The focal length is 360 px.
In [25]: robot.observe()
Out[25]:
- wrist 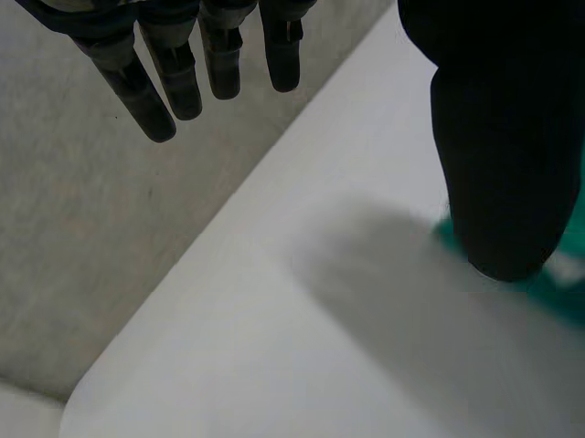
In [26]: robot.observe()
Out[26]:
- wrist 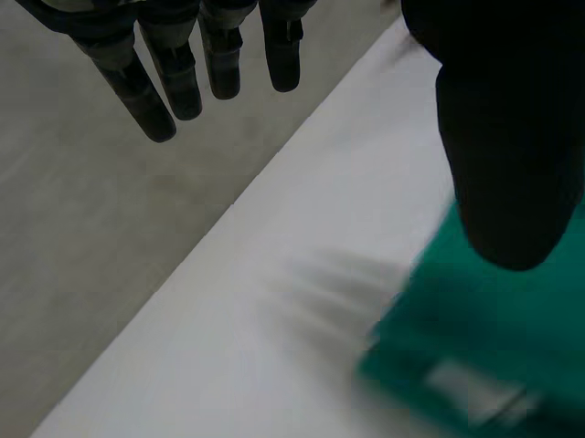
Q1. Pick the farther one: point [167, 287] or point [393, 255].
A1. Probably point [167, 287].

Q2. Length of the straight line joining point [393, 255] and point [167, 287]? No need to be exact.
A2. Looks like 40 cm.

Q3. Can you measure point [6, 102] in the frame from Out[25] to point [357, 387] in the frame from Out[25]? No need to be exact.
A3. The distance is about 50 cm.

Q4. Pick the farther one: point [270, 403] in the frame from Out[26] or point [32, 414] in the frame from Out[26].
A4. Point [32, 414] in the frame from Out[26] is farther.

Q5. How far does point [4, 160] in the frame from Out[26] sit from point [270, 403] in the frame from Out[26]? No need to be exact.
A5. Best guess: 45 cm.

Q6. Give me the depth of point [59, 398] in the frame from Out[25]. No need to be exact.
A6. 56 cm, roughly.

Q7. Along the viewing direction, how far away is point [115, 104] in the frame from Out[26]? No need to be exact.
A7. I'd say 51 cm.

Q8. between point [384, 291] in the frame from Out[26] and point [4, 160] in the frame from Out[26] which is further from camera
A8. Point [4, 160] in the frame from Out[26], it's more distant.

